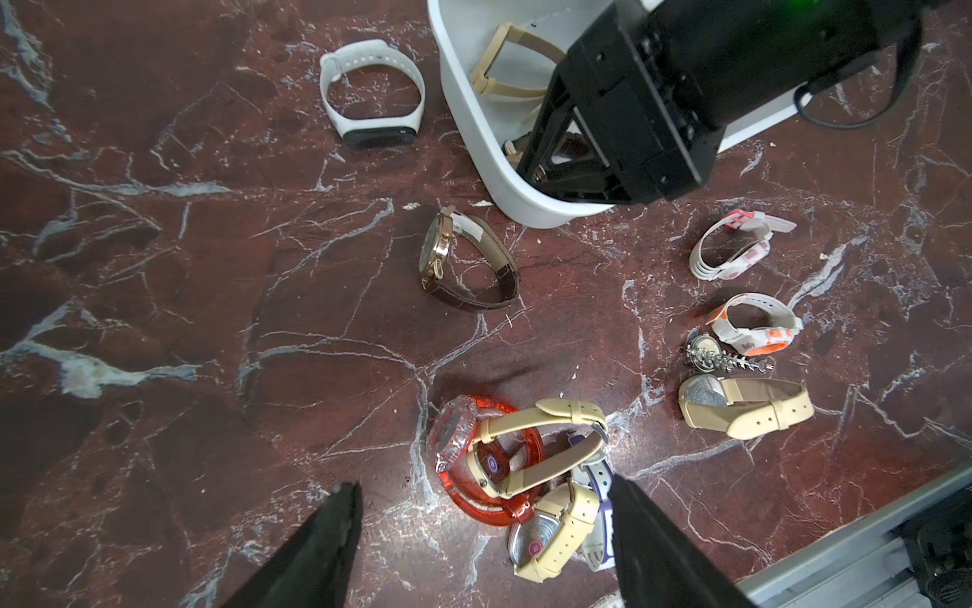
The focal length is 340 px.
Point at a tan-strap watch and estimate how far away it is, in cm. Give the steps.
Pixel: (544, 541)
Endpoints: (533, 517), (576, 550)
Span in pixels = √((576 − 533)² + (550 − 517)²) = 54 px
True span ≈ 3.0 cm
Depth = focal length × true span / span in pixels = 340 × 3.0 / 54 = 18.9 cm
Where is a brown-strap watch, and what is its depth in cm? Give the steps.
Pixel: (450, 222)
Endpoints: (454, 307), (488, 226)
Span in pixels = √((488 − 454)² + (307 − 226)²) = 88 px
True span ≈ 5.5 cm
Depth = focal length × true span / span in pixels = 340 × 5.5 / 88 = 21.2 cm
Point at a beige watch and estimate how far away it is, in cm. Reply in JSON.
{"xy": [744, 408], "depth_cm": 20.7}
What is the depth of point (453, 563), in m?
0.214
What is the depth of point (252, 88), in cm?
22.0
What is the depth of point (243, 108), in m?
0.218
